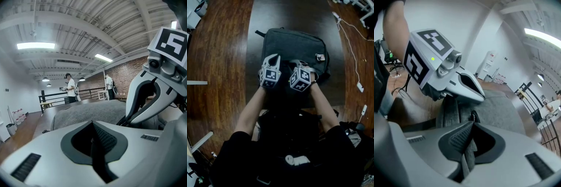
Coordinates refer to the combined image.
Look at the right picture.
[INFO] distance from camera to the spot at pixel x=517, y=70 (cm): 268
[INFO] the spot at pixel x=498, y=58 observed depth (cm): 209
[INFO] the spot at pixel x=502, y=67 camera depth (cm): 249
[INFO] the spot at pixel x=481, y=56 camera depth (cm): 187
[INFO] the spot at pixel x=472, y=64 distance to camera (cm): 203
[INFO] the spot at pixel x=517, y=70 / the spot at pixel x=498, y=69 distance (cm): 172
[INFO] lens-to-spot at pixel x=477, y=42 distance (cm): 137
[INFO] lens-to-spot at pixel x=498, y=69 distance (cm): 254
